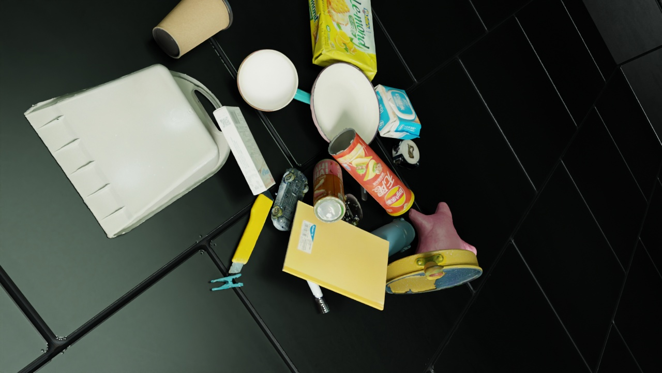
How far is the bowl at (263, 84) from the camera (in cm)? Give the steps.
Edge pixels: (236, 79), (298, 79)
Real size across the view: about 11.9 cm
Size in the image = 298 - 236 = 62 px
Focal length: about 470 px
Depth = focal length * real size / size in the image = 470 * 11.9 / 62 = 90.2 cm
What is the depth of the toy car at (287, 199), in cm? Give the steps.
Edge pixels: (301, 171), (275, 227)
Real size across the view: about 11.5 cm
Size in the image = sqrt((301 - 275)^2 + (227 - 171)^2) = 62 px
Depth = focal length * real size / size in the image = 470 * 11.5 / 62 = 87.2 cm
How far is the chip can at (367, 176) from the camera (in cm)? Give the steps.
Edge pixels: (336, 136), (409, 209)
Real size across the view: about 21.7 cm
Size in the image = sqrt((409 - 336)^2 + (209 - 136)^2) = 103 px
Depth = focal length * real size / size in the image = 470 * 21.7 / 103 = 99.0 cm
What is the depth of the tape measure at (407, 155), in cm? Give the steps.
Edge pixels: (409, 139), (409, 168)
Real size across the view: about 6.8 cm
Size in the image = 168 - 139 = 29 px
Depth = focal length * real size / size in the image = 470 * 6.8 / 29 = 110.2 cm
